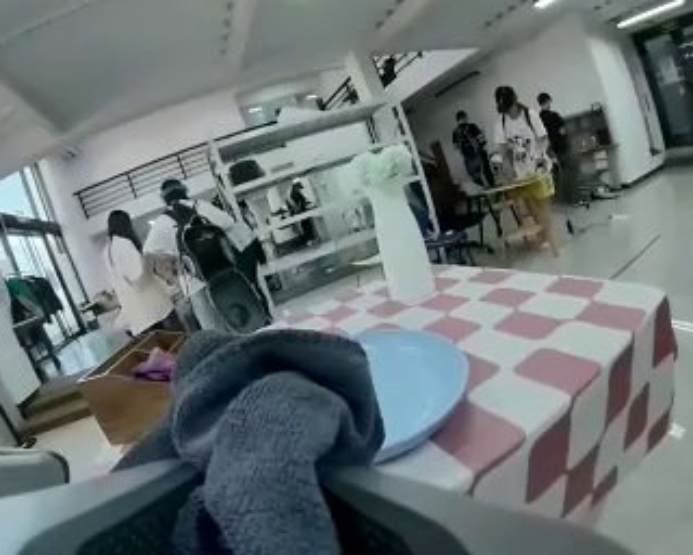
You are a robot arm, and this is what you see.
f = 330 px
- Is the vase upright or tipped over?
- Upright
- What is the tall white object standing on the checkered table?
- It is a white vase holding pale flowers.
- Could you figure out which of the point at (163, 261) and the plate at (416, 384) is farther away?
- the point at (163, 261)
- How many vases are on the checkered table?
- There is one vase on the checkered table.
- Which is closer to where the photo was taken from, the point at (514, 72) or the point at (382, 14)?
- the point at (382, 14)
